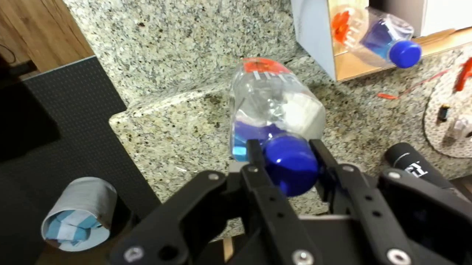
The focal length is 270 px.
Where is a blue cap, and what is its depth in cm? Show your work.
Location: (405, 50)
Edges: (405, 40), (405, 67)
Apparent size = 67 - 40 = 27 px
Real size ≈ 3.3 cm
Depth = focal length · real size / apparent size = 270 · 3.3 / 27 = 33.0 cm
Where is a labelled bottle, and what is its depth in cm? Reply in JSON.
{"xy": [277, 110], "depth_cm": 16.3}
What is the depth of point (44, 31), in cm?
136.1
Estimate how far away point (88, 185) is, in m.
1.798
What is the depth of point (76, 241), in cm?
180.5
